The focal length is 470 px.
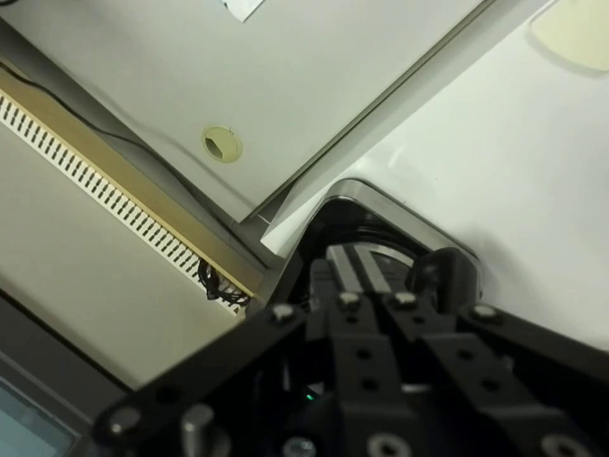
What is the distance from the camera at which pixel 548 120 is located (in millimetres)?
460

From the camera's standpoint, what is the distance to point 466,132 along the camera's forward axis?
48.8 centimetres

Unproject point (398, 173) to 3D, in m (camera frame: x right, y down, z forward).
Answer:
(0.104, -0.062, 0.533)

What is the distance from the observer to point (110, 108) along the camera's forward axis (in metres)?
0.811

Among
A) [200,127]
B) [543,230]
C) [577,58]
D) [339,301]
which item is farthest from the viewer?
[200,127]

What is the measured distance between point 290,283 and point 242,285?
0.245 metres

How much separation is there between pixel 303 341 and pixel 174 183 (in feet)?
2.408

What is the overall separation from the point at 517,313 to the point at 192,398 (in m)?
0.590

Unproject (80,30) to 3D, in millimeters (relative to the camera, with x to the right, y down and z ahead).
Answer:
(-370, -328, 742)

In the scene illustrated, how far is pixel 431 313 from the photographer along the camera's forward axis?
0.128 metres

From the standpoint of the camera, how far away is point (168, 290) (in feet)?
2.323

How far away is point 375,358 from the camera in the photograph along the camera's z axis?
0.098 m

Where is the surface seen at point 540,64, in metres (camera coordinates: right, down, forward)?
(0.208, -0.146, 0.434)

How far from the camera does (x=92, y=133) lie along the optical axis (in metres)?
0.732

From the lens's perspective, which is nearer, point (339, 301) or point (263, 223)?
point (339, 301)

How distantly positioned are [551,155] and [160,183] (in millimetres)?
573

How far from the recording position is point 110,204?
2.352ft

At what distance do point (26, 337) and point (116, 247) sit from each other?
7.85 inches

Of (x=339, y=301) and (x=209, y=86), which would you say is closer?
(x=339, y=301)

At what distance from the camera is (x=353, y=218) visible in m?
0.520

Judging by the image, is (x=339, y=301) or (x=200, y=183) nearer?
(x=339, y=301)

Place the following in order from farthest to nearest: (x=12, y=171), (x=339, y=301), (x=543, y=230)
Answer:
(x=12, y=171) → (x=543, y=230) → (x=339, y=301)

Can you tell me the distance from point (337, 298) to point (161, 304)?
60.3 cm
